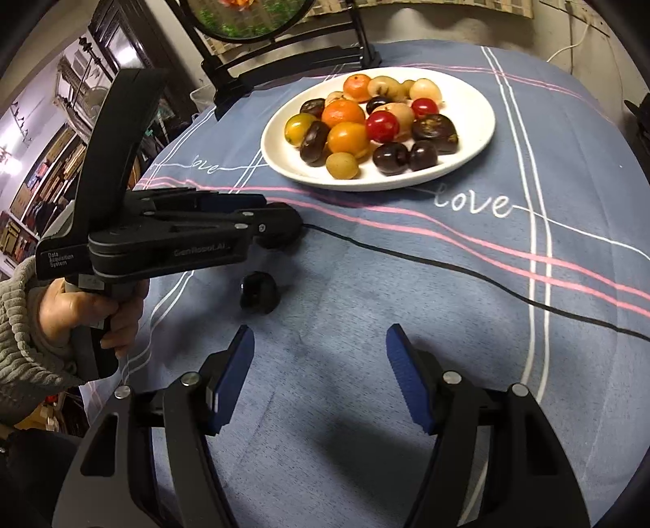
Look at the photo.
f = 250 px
Looking at this photo, what's the depth of point (383, 167) (centimetres)? Tell me briefly.
Answer: Point (383, 167) sits about 19.0 cm away.
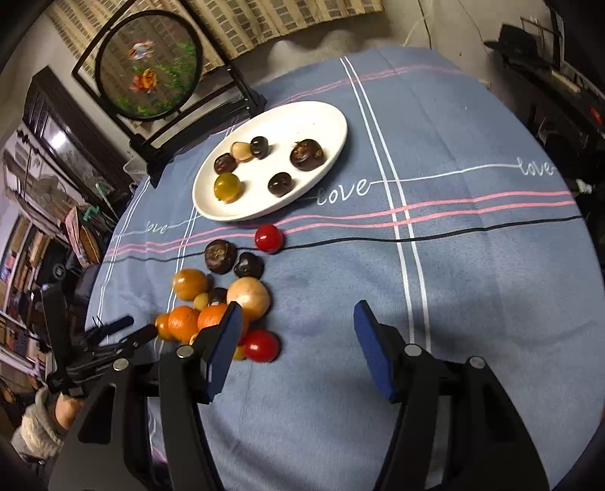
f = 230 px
Looking at this photo, what's the depth of point (258, 401) (centimetres)? Tell me briefly.
Answer: Point (258, 401) sits about 17.7 cm away.
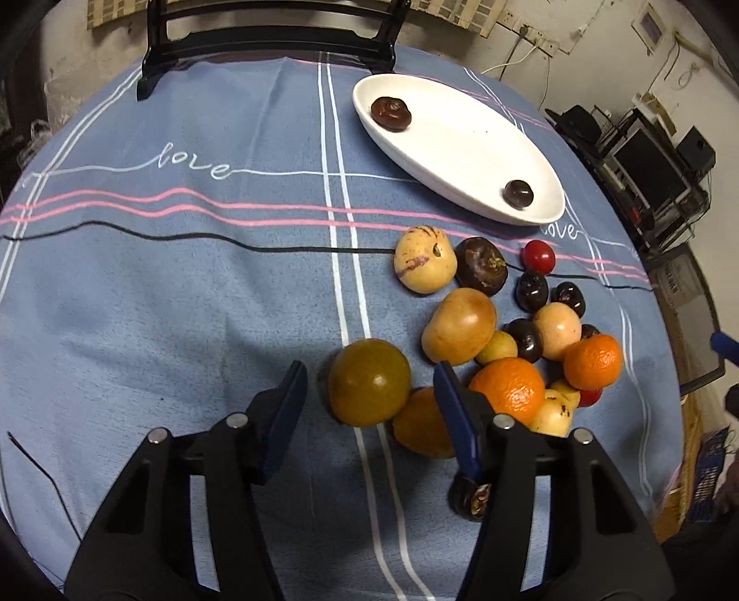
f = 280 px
Looking at this photo, what's the depth of point (162, 244) (centimetres)? Tell me briefly.
Answer: Point (162, 244) sits about 13.7 cm away.
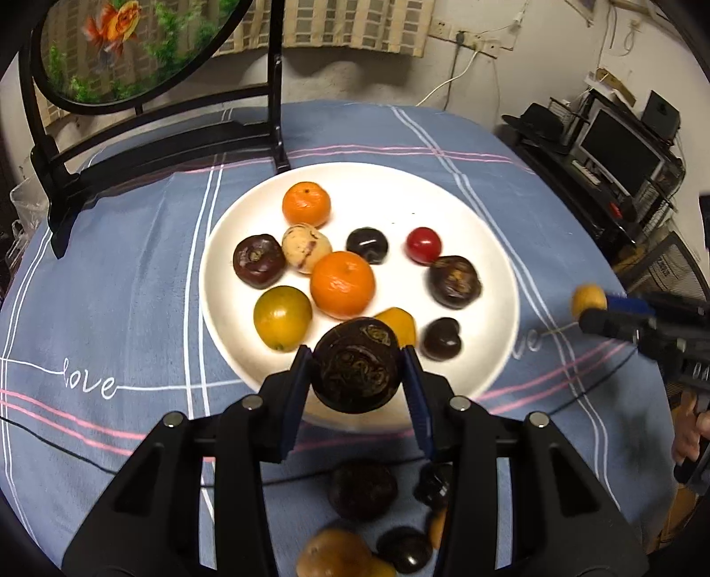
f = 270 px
Looking at this photo, what's the depth of point (425, 122) (centimetres)? Tell me briefly.
Answer: Point (425, 122) sits about 41.5 cm away.
